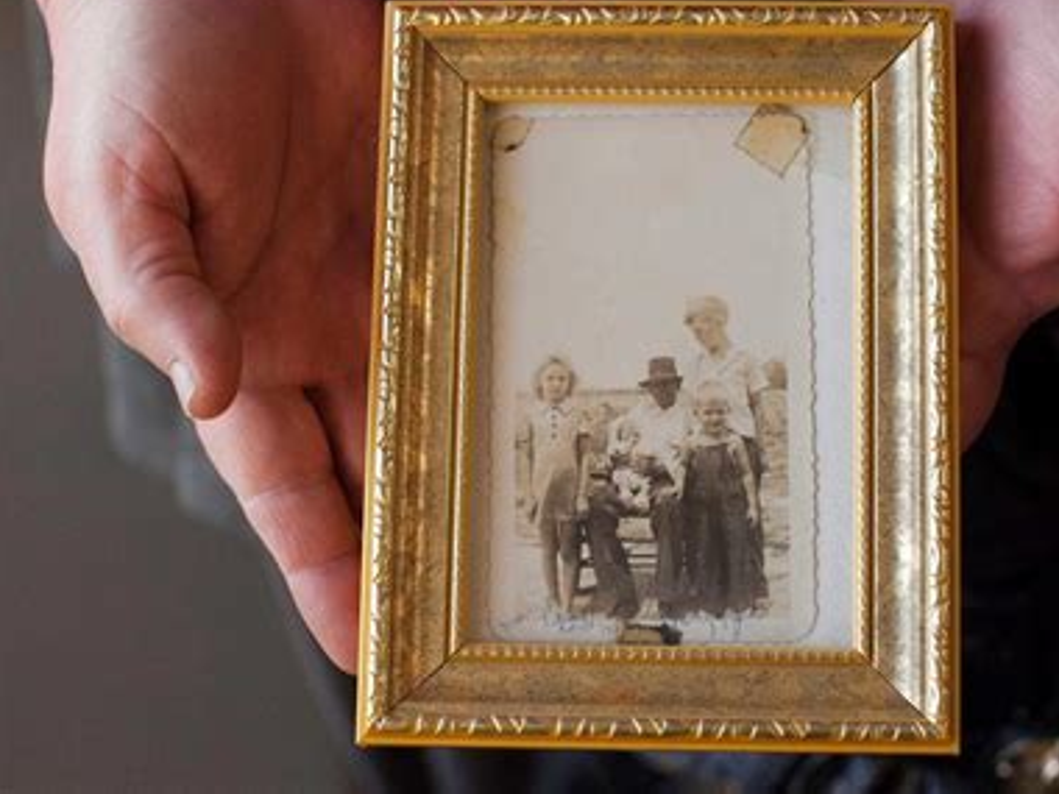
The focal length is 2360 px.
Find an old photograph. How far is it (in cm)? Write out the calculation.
Position in the image: (656, 377)
Edge pixels: (656, 110), (656, 639)
Span in the image = 639 − 110 = 529 px
Actual span ≈ 12.3 cm
Depth = focal length × actual span / span in the image = 2360 × 12.3 / 529 = 54.9 cm
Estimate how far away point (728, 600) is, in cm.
54.3
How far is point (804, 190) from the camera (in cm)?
55.3
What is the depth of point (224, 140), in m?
0.549
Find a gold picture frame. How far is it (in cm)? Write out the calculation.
Position in the image: (452, 344)
Edge pixels: (653, 745), (675, 4)
Span in the image = √((675 − 653)² + (745 − 4)²) = 741 px
Actual span ≈ 17.1 cm
Depth = focal length × actual span / span in the image = 2360 × 17.1 / 741 = 54.5 cm
